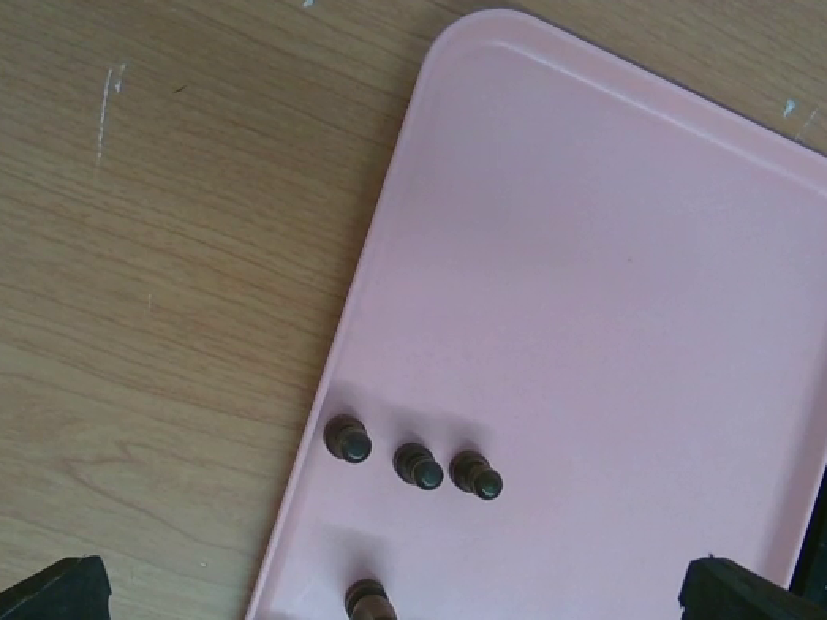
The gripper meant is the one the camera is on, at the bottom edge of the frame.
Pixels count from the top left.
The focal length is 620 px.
the pink tray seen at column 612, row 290 left or right of hand: right
the pink tray depth estimate: 26 centimetres
